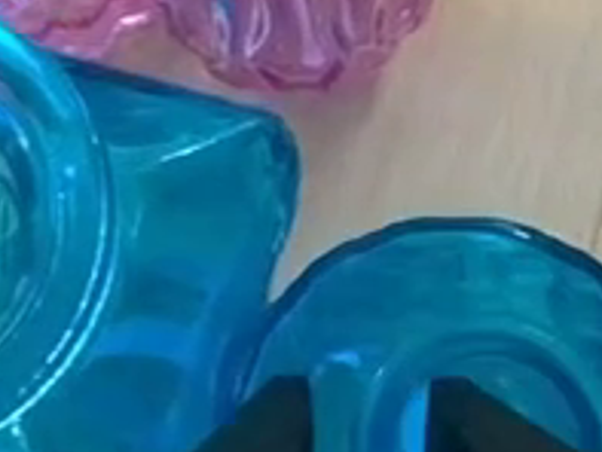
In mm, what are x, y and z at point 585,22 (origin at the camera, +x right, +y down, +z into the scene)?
(65, -47, 229)

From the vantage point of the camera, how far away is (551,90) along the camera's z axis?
0.226 meters

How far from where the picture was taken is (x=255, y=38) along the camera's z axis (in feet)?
0.605

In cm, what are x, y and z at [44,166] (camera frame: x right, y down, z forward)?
(-2.8, -0.6, 10.8)

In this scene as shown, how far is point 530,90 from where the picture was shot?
0.226 m

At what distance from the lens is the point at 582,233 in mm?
218

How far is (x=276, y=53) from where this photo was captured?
18.8 centimetres

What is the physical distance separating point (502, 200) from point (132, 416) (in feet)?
0.408

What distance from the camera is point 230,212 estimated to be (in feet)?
0.421

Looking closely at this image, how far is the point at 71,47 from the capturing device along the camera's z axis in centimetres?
22.0

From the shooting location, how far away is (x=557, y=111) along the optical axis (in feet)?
0.737

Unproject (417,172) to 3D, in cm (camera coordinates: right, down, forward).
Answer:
(2.6, -1.2, 22.2)

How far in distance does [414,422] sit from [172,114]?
51mm

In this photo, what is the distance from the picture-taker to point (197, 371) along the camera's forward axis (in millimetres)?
121
